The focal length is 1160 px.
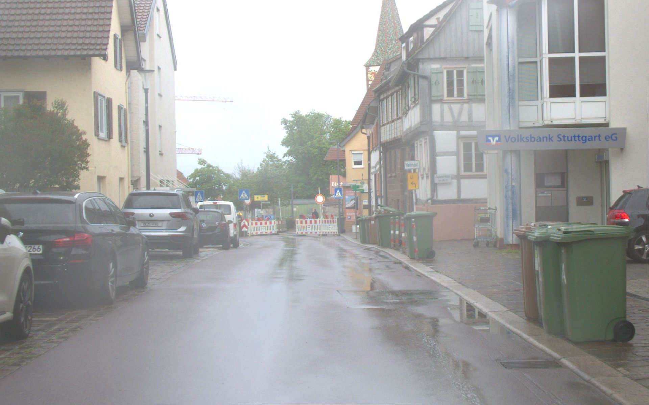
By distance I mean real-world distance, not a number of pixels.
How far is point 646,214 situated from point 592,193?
727 centimetres

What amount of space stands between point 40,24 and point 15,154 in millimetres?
10276

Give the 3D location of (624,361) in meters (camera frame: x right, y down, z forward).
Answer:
(2.56, 1.38, 9.81)

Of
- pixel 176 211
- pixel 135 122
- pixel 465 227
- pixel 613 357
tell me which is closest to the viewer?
pixel 613 357

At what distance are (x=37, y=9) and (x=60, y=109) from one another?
9282mm

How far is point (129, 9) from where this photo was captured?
4564 cm

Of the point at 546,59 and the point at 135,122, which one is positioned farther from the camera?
the point at 135,122

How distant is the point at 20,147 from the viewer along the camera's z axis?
98.9ft

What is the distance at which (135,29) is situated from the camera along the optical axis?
4607cm

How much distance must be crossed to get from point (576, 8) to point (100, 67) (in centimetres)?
1797

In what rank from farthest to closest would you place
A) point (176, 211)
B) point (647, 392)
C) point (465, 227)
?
point (465, 227)
point (176, 211)
point (647, 392)

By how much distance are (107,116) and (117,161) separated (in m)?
2.46

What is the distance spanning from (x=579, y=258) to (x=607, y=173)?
1959cm

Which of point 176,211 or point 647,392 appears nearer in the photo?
point 647,392

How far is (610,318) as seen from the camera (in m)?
10.6

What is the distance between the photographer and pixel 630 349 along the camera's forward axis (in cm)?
1034

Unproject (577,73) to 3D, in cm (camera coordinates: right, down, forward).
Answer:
(606, -295, 2752)

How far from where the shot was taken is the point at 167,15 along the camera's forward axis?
54.9 m

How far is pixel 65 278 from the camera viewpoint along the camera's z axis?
14003 millimetres

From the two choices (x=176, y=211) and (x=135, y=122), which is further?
(x=135, y=122)

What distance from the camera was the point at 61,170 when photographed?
3058 centimetres

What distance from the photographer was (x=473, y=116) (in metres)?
42.4

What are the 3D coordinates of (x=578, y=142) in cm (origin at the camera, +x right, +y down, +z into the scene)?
(594, -130, 2690)
